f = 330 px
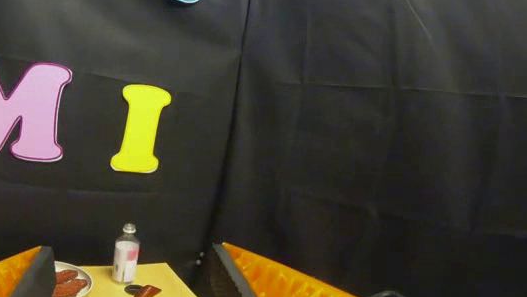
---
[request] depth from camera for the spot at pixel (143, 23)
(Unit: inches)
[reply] 35.9
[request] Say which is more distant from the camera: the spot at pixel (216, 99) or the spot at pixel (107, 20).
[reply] spot at pixel (216, 99)
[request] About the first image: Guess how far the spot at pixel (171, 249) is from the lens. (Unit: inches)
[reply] 43.2
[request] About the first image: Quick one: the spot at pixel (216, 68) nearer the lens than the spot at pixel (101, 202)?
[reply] no
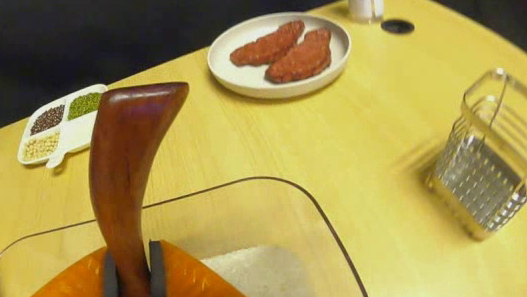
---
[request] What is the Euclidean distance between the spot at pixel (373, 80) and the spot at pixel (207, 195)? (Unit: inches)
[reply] 10.2
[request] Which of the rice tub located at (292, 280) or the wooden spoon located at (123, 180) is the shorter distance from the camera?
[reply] wooden spoon
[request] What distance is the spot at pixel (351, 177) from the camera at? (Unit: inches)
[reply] 12.0
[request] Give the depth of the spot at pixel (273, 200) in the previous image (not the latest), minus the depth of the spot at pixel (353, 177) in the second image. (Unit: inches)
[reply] 29.9
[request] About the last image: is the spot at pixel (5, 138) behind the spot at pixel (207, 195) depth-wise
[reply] yes
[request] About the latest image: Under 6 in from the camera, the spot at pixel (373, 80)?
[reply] no
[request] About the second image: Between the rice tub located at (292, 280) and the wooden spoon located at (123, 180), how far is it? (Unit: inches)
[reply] 8.0
